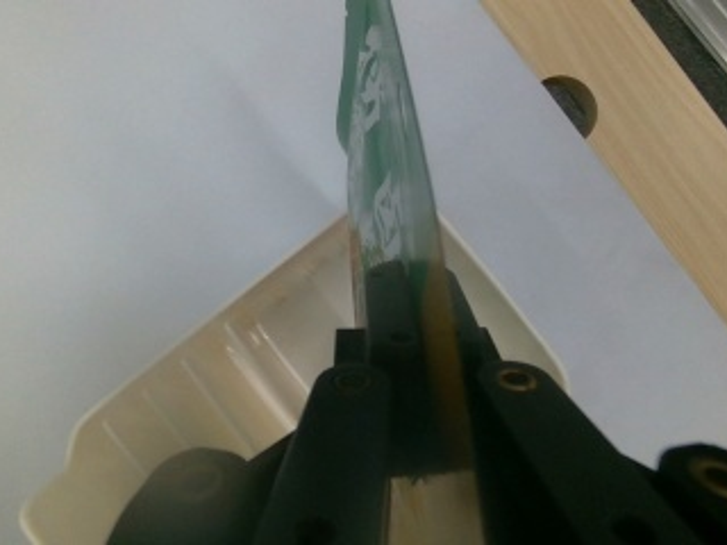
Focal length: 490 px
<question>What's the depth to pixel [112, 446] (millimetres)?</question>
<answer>271 millimetres or so.</answer>
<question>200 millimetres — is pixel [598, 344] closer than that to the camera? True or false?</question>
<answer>false</answer>
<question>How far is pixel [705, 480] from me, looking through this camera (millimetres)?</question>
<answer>55 millimetres.</answer>
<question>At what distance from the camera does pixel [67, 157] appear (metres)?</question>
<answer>About 0.312 metres from the camera.</answer>
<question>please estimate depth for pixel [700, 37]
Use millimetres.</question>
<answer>Close to 1042 millimetres.</answer>
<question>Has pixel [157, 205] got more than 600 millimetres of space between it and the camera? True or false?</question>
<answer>false</answer>
